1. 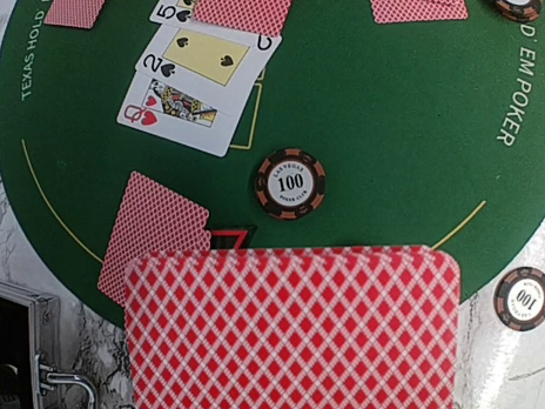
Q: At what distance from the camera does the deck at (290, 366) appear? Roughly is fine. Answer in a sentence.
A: The deck at (290, 366) lies at roughly 7 centimetres from the camera.
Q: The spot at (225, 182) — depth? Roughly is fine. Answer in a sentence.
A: The distance between the lens and the spot at (225, 182) is 24 centimetres.
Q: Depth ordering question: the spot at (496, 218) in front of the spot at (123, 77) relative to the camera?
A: Yes.
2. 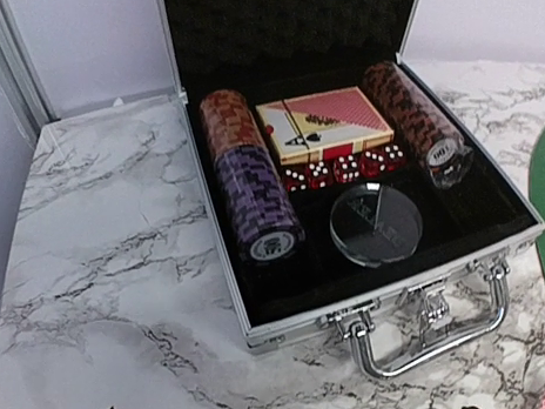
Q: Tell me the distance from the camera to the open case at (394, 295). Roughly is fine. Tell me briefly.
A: The open case at (394, 295) sits 20 centimetres from the camera.
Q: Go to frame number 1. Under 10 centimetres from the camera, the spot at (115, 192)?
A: No.
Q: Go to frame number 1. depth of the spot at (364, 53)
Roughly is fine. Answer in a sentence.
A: The camera is separated from the spot at (364, 53) by 23 centimetres.
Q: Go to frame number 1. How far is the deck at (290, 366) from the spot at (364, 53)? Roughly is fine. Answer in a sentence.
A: The segment joining the deck at (290, 366) and the spot at (364, 53) has a length of 21 centimetres.
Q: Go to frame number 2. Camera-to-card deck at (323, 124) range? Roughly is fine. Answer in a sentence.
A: The camera sees the card deck at (323, 124) at a depth of 29 centimetres.
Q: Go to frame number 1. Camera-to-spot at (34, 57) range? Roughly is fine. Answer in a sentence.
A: Looking through the camera, the spot at (34, 57) is about 29 centimetres away.
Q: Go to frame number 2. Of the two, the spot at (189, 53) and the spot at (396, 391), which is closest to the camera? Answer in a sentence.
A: Out of the spot at (189, 53) and the spot at (396, 391), closest to the camera is the spot at (396, 391).
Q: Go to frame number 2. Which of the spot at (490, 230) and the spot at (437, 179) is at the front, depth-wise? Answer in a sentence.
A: Between the spot at (490, 230) and the spot at (437, 179), the one more in the foreground is the spot at (490, 230).
